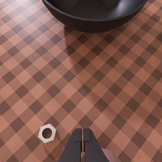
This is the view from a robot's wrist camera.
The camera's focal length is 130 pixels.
distance from camera to the nut at pixel 42,131 in millimeters? No need to be exact. About 158 mm
What depth does the camera see pixel 107,89 at in millimeters? No need to be exact. About 186 mm
depth from camera for pixel 60,143
Report lengths in millimeters. No need to be exact. About 162 mm
Pixel 159,121 closer than 300 mm to the lens? Yep
Compute the depth of pixel 6,142 in camera coordinates. Report lengths in millimeters. No need to be exact. About 162 mm
From the camera, how far is pixel 81,13 in millimeters? No need to be exact. About 230 mm
